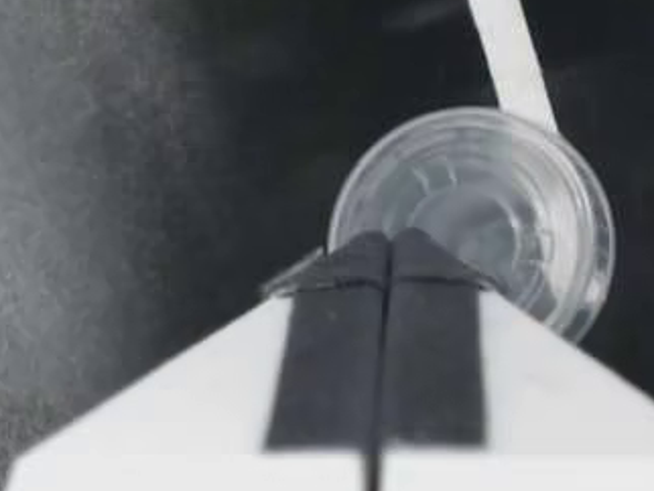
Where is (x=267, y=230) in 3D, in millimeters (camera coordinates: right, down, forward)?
(-12, -3, 253)

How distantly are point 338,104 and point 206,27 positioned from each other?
0.03 metres

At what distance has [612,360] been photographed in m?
0.23

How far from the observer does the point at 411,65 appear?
24.9 cm

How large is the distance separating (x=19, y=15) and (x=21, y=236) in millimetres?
49

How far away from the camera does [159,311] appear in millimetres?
257

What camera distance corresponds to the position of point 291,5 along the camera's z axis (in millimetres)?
260

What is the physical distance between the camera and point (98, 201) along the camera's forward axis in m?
0.27

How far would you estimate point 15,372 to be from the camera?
0.27 m

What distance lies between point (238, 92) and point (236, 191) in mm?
20

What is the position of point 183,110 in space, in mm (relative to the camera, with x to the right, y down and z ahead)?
(-29, -27, 264)

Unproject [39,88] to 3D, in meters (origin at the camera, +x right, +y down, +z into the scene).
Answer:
(-0.060, -0.033, 0.276)

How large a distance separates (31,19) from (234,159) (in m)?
0.06

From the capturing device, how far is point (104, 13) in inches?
10.80

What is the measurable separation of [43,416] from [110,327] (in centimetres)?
2.3

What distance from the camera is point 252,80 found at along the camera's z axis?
0.853 ft

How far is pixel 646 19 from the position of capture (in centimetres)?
23.6
